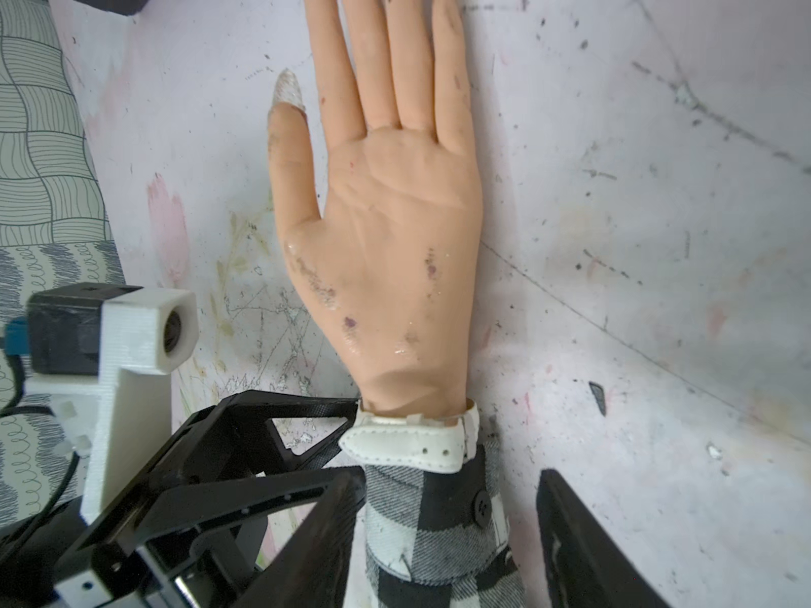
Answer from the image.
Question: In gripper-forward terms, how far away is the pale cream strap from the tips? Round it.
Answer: Something like 0.03 metres.

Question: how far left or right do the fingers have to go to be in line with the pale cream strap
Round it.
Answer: Best guess: 0.01 metres to the left.

